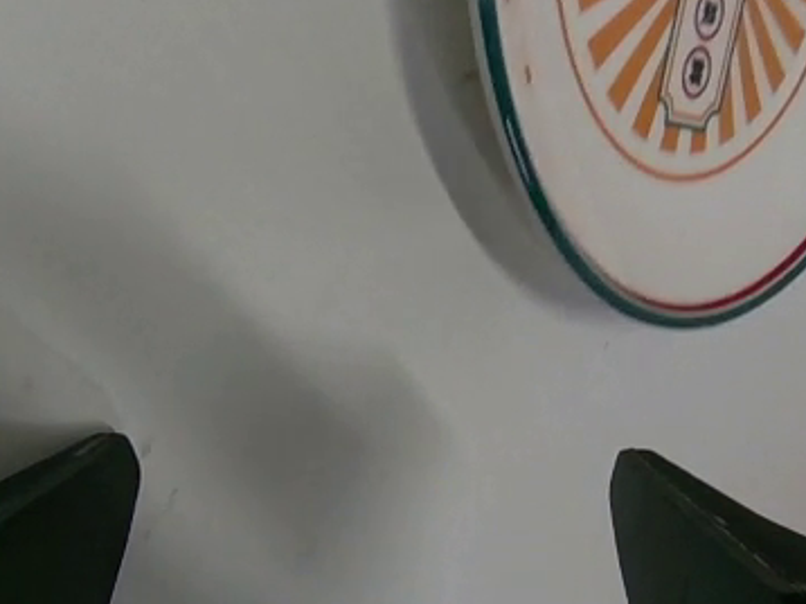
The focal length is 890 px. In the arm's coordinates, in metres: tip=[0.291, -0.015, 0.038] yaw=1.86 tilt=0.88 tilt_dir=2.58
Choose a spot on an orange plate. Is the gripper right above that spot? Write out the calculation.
Orange plate: pixel (708, 16)
Spot straight below the gripper: (275, 412)
Offset right in the image ≈ 0.126 m
Offset up in the image ≈ 0.072 m
Image right, in the arm's axes = (cos(yaw), sin(yaw)) = (cos(1.86), sin(1.86)) = (-0.285, 0.958)
Image up, in the arm's axes = (-sin(yaw), cos(yaw)) = (-0.958, -0.285)
Move = offset right × image right + offset up × image up = 0.126 × (-0.285, 0.958) + 0.072 × (-0.958, -0.285) = (-0.105, 0.100) m
New position = tip + move = (0.291, -0.015) + (-0.105, 0.100) = (0.186, 0.085) m
Distance to move = √((-0.105)² + 0.100²) = 0.145 m
Lined up (within 0.02 m)? 0.145 ≥ 0.02, so no
